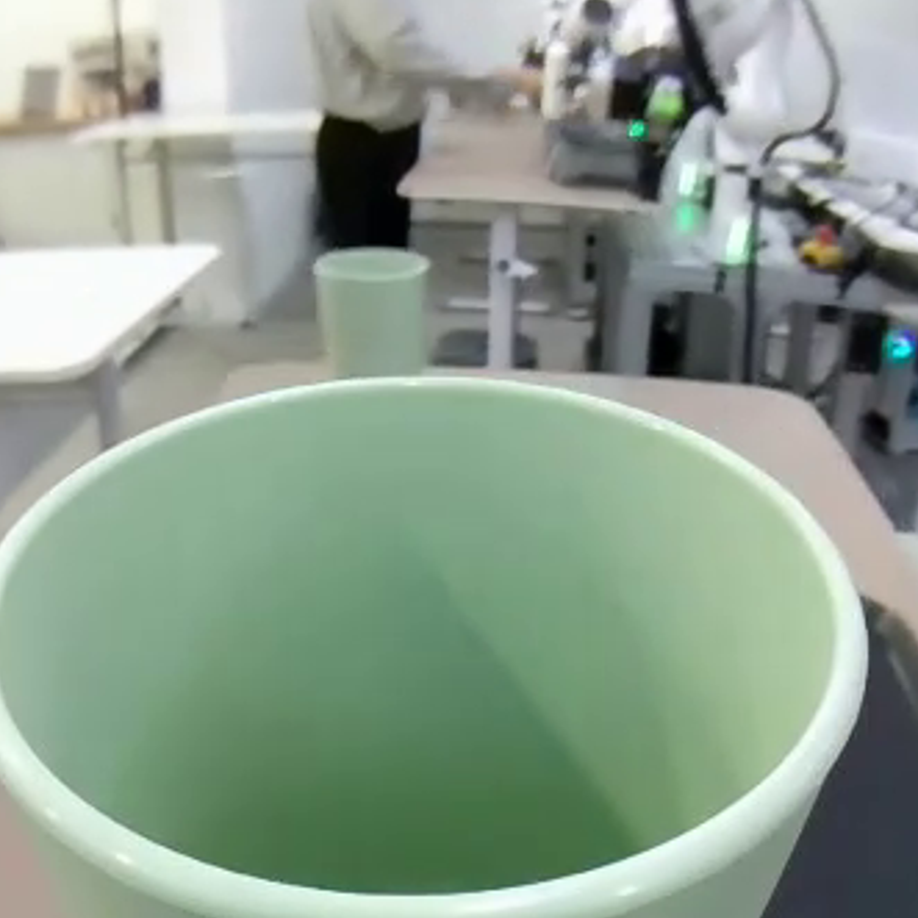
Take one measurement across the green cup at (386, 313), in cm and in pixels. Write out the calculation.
Real size ≈ 8.2 cm
Endpoints: (320, 313), (425, 313)
Apparent size = 425 - 320 = 105 px
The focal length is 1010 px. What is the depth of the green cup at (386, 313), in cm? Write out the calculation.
Distance from the camera = focal length · real size / apparent size = 1010 · 8.2 / 105 = 78.9 cm
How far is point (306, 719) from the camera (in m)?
0.135
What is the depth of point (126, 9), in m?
3.900
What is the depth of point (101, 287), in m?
1.338
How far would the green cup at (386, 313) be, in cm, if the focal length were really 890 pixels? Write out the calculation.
Distance from the camera = focal length · real size / apparent size = 890 · 8.2 / 105 = 69.5 cm
